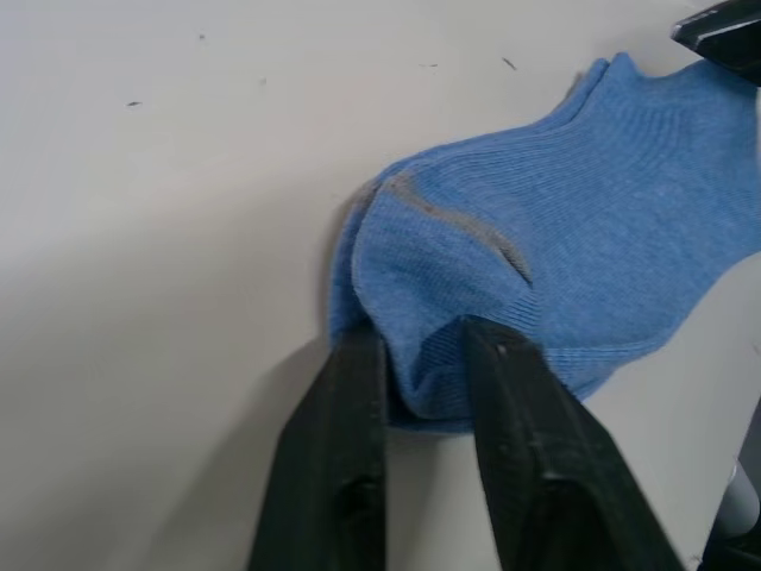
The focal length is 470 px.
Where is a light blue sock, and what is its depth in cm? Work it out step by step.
Location: (583, 232)
Endpoints: (514, 139), (628, 360)
Apparent size = √((628 − 514)² + (360 − 139)²) = 249 px
Physical size ≈ 6.9 cm
Distance = focal length × physical size ÷ apparent size = 470 × 6.9 ÷ 249 = 13.0 cm
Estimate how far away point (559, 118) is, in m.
0.159
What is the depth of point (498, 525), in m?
0.070
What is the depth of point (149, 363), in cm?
8.3
